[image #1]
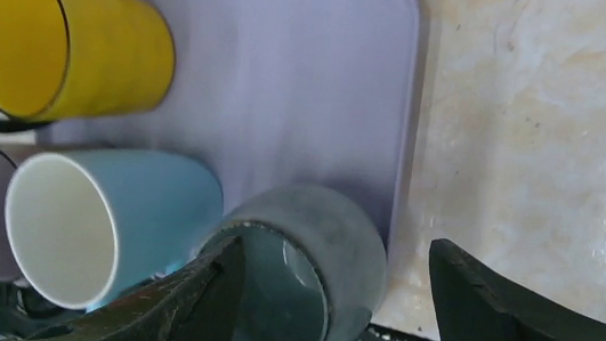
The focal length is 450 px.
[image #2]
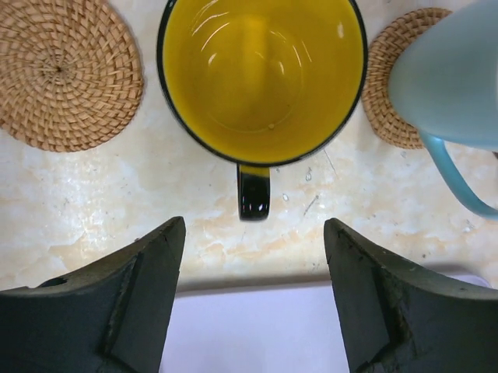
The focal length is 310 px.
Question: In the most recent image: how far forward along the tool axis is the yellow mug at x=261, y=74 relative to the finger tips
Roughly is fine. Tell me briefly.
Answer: Around 4 inches to go.

